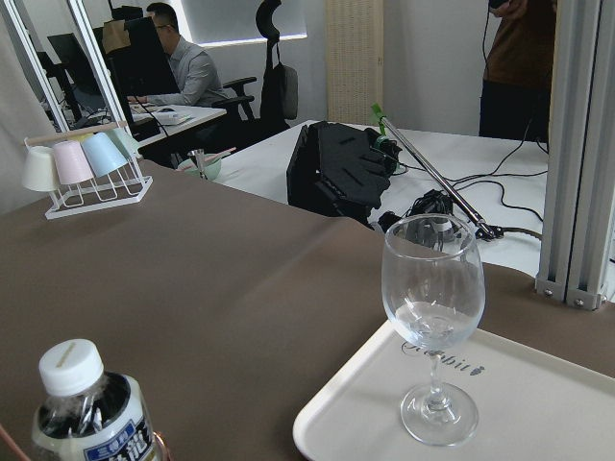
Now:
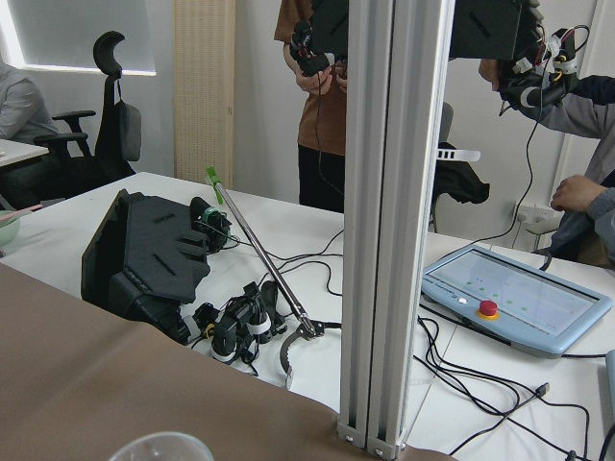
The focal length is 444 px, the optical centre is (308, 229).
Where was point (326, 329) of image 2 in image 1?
[505, 233]
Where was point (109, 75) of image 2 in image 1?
[268, 39]
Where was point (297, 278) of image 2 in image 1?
[469, 194]
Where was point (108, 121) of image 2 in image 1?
[269, 83]
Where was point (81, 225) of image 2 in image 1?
[266, 163]
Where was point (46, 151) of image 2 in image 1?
[224, 112]
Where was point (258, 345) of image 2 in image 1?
[442, 244]
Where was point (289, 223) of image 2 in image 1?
[455, 151]
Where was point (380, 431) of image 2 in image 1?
[580, 285]
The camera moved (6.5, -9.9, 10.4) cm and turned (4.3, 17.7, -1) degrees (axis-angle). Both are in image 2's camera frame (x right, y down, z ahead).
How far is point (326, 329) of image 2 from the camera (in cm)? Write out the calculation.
Match in image 1: (505, 233)
Lens distortion: small
Corrected for the turn = (505, 233) rotated by (-4.3, -17.7, 1) degrees = (356, 267)
Disparity in y = 267 − 329 = -62 px
Pixels from centre = 267 − 229 = 38 px
Depth = (focal length × move down − pixels from centre × move ahead) / disparity = (444 × (-9.9) − 38 × 10.4) / (-62) = (-4395.6 − 395.2) / (-62) = -4790.8 / (-62) = 77.3 cm
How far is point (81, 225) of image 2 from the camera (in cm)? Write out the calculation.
Match in image 1: (266, 163)
Lens distortion: small
Corrected for the turn = (266, 163) rotated by (-4.3, -17.7, 1) degrees = (121, 191)
Disparity in x = 121 − 81 = 40 px
Pixels from centre = 121 − 308 = -187 px
Depth = (focal length × move right − pixels from centre × move ahead) / disparity = (444 × 6.5 − (-187) × 10.4) / 40 = (2886 − (-1944.8)) / 40 = 4830.8 / 40 = 120.8 cm
